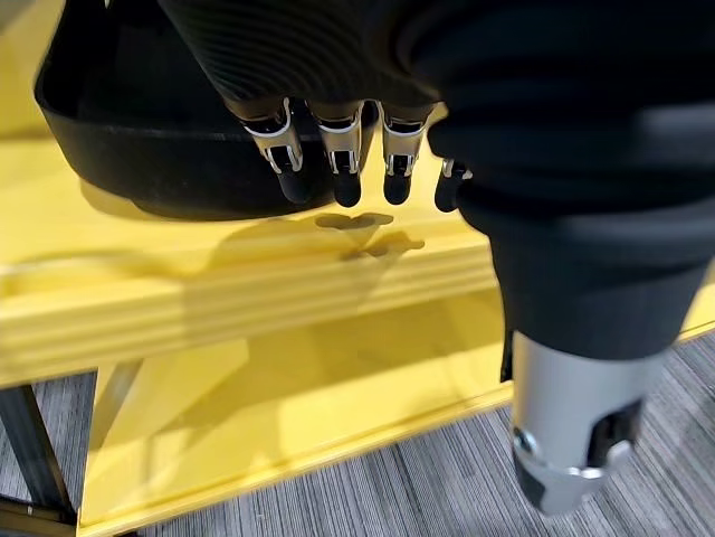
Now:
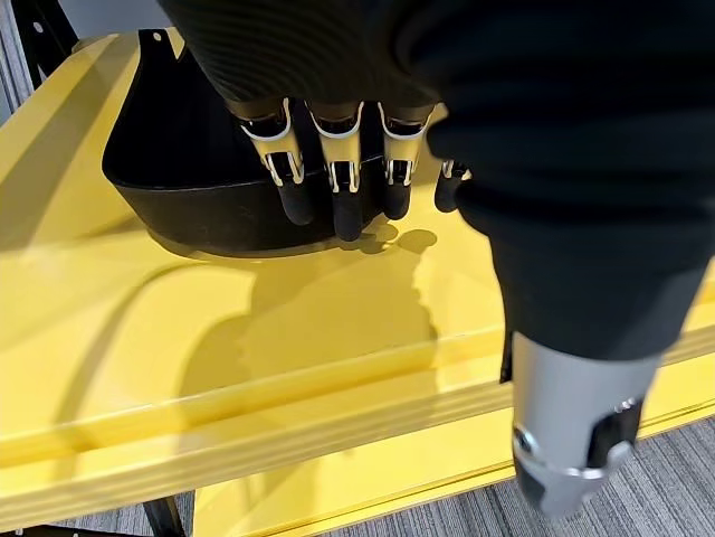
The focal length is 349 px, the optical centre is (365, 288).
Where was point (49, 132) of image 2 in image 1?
out of view
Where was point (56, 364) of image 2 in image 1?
out of view
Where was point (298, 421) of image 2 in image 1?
[195, 282]
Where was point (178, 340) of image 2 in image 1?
[79, 220]
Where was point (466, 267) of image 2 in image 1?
hidden
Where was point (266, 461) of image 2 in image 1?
[164, 329]
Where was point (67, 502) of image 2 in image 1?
out of view
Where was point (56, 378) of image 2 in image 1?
out of view
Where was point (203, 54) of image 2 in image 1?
on the gripper
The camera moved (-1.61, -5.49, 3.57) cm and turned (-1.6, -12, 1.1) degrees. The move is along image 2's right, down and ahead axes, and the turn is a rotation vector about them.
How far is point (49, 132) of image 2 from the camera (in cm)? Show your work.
Same point in image 1: out of view, so can't triangulate
Depth ≈ 24.6 cm
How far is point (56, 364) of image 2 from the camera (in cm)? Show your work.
Same point in image 1: out of view, so can't triangulate
Depth ≈ 14.0 cm
